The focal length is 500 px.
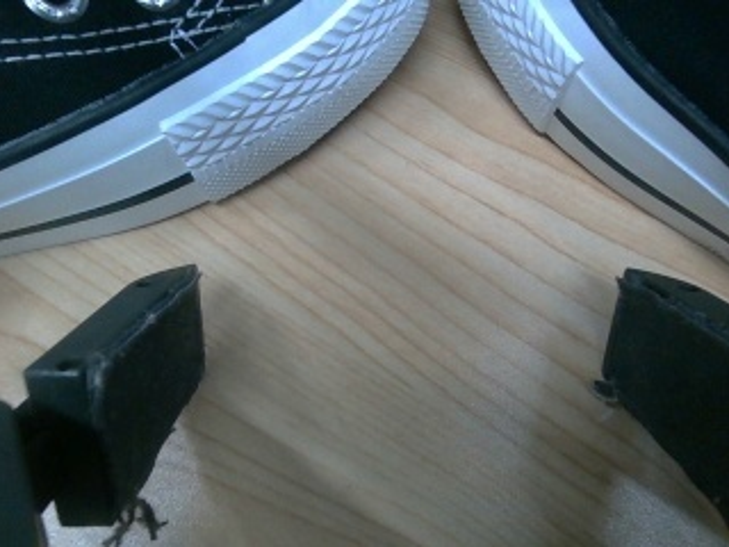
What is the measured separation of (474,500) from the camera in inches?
3.60

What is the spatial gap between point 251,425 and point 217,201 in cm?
5.3

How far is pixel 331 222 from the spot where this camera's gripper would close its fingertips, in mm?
24

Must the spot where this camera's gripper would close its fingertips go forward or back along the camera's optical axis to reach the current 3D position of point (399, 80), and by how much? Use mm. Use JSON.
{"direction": "forward", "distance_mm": 28}

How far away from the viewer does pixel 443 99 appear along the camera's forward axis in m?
0.14

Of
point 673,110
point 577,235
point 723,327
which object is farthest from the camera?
point 577,235

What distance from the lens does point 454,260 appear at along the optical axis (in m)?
0.11

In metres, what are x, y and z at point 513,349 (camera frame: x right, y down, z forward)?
(0.031, 0.016, 0.105)

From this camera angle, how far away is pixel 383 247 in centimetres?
11.5

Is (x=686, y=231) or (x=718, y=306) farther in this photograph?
(x=686, y=231)

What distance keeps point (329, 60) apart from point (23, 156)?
6.1 centimetres

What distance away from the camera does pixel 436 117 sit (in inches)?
5.28

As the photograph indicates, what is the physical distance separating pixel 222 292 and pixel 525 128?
89 mm

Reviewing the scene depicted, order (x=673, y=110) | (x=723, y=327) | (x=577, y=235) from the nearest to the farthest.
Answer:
(x=723, y=327) < (x=673, y=110) < (x=577, y=235)

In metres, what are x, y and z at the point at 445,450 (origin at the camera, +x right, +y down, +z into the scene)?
(0.015, 0.034, 0.095)

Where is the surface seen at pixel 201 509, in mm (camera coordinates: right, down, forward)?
(-30, 43, 90)

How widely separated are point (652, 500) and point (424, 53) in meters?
0.12

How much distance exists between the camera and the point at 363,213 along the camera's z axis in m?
0.12

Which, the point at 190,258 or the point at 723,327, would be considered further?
the point at 190,258

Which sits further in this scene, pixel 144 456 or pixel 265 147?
pixel 265 147

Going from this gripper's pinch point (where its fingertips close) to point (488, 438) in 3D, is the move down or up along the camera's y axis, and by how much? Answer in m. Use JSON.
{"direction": "down", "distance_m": 0.026}

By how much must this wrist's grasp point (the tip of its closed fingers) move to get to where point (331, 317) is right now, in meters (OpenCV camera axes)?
(-0.014, 0.003, -0.005)

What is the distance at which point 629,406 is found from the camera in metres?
0.09

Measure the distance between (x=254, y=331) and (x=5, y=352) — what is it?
5.2cm

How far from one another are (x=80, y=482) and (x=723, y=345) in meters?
0.09

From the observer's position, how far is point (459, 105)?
136 millimetres

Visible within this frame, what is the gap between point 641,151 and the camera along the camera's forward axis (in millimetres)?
106
